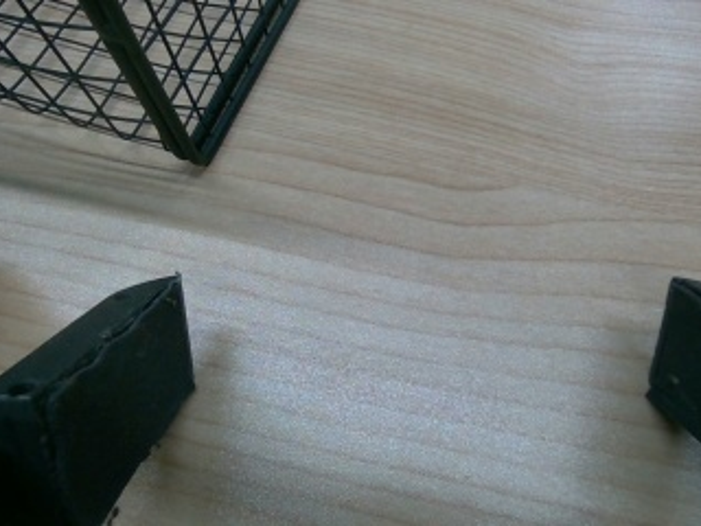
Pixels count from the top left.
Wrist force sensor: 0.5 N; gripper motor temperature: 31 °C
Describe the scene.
A light surface with wavy wood grain fills most of the view. The corner of a dark wire mesh basket is at the top left, and two dark gripper fingers reach in from the lower left and right edges. The space between the fingers is empty.
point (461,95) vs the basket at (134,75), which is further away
Point (461,95).
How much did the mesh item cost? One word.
Unknown
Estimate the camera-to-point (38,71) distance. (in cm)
13.8 centimeters.
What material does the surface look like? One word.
Wood
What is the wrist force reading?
0.5 N
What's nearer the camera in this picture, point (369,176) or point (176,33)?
Point (369,176).
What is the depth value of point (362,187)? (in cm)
11.6 centimeters.
